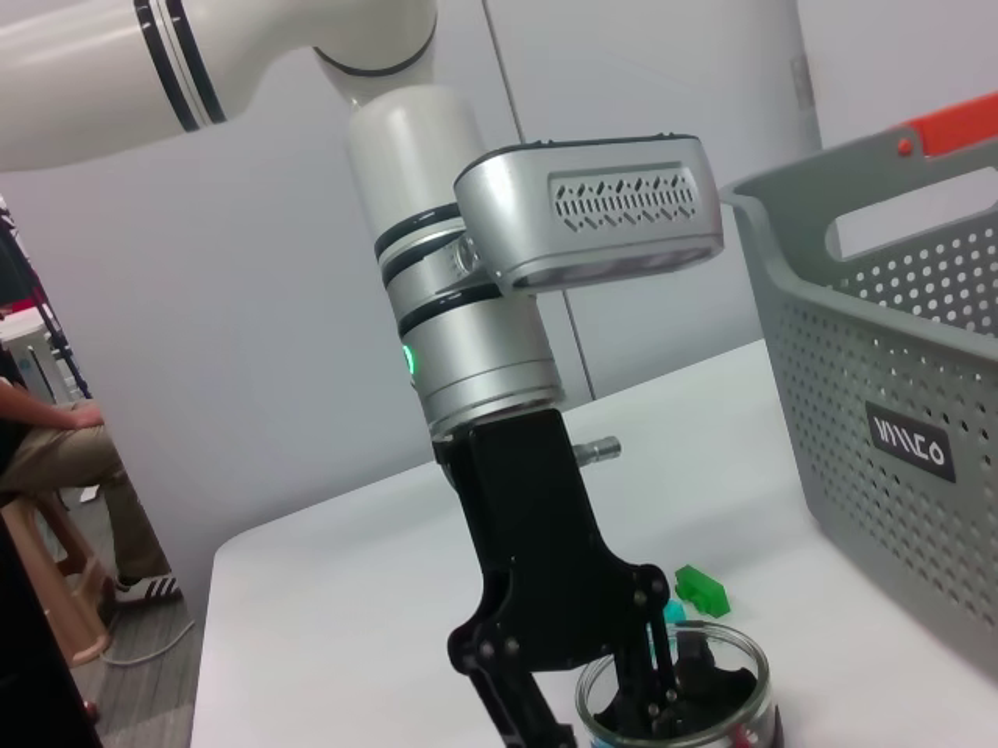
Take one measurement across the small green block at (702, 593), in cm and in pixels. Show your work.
Actual size ≈ 3.3 cm
Opposite edges: (676, 575), (729, 611)
Size in pixels = √((729 - 676)² + (611 - 575)²) = 64 px
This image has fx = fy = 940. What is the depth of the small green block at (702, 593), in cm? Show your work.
Distance = focal length × actual size / size in pixels = 940 × 3.3 / 64 = 48.5 cm
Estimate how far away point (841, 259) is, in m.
0.55
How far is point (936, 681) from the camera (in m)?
0.40
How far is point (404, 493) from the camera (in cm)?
78.5
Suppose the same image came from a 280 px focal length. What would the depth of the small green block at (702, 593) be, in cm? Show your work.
Distance = focal length × actual size / size in pixels = 280 × 3.3 / 64 = 14.4 cm
